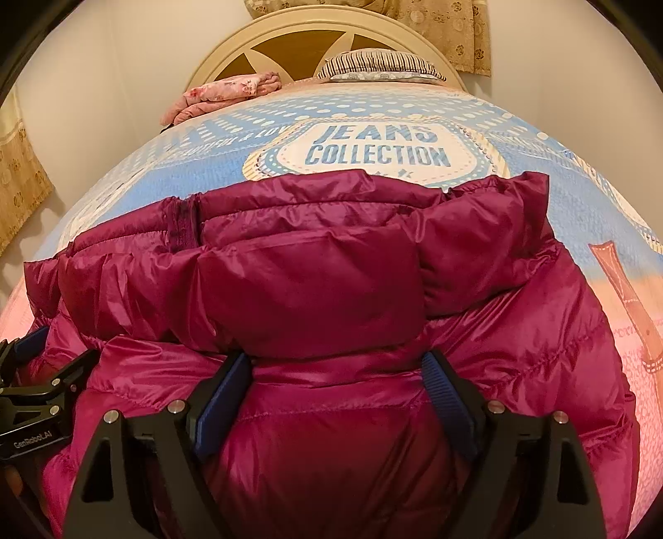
I want to know how far pixel (249, 378) is from the camera. A rough figure will do. Pixel (249, 378) sits 10 centimeters from the camera.
From the camera, how far is the striped pillow near (377, 66)? A rough figure will do. The striped pillow near (377, 66) is at a depth of 90 centimeters.
Is pixel (265, 193) located more distant from the camera compared to the jacket near (331, 435)? Yep.
Camera-wise, pixel (380, 188) or pixel (182, 268), which is closer? Between pixel (380, 188) and pixel (182, 268), the lens is nearest to pixel (182, 268).
Figure out whether pixel (354, 382) or pixel (352, 441) is nearer the camera. Looking at pixel (352, 441) and pixel (354, 382), the camera sits closer to pixel (352, 441).
